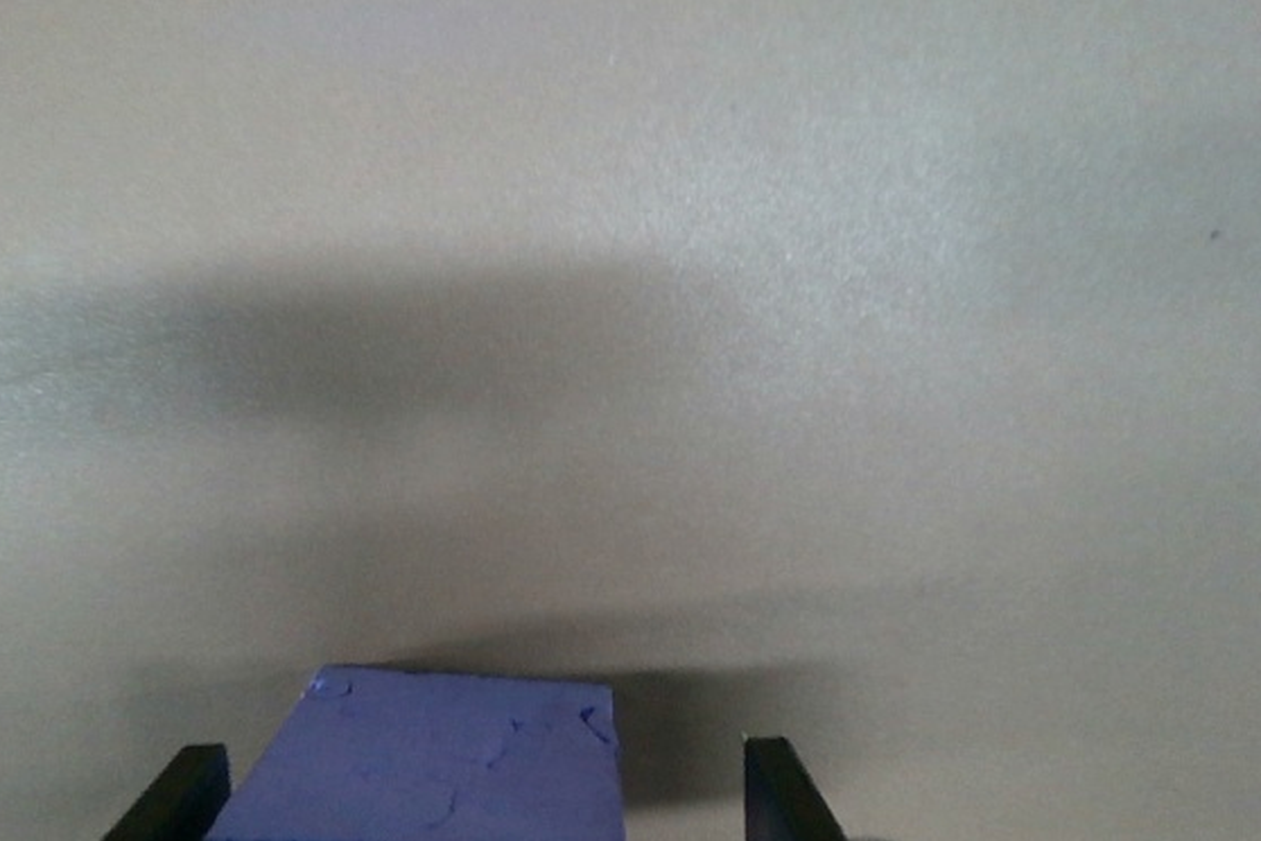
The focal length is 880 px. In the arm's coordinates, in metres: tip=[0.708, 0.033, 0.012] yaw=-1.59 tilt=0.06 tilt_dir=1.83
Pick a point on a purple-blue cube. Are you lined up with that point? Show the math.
Purple-blue cube: at (430, 819)
Going straight down, the gripper lands at: (490, 751)
Gap right in the picture ≈ -0.004 m
Gap up in the picture ≈ 0.008 m (as if seen from straight overhead; perspective puts the point's pixel below the landing spot)
Picture right, in the arm's axes = (cos(yaw), sin(yaw)) = (cos(-1.59), sin(-1.59)) = (-0.019, -1.000)
Picture up, in the arm's axes = (-sin(yaw), cos(yaw)) = (1.000, -0.019)
Move = gap right · picture right + gap up · picture up = -0.004 · (-0.019, -1.000) + 0.008 · (1.000, -0.019) = (0.008, 0.004) m
Goal = tip + move = (0.708, 0.033) + (0.008, 0.004) = (0.716, 0.037) m
Length of the move = √(0.008² + 0.004²) = 0.009 m
Lined up (within 0.02 m)? 0.009 < 0.02, so yes
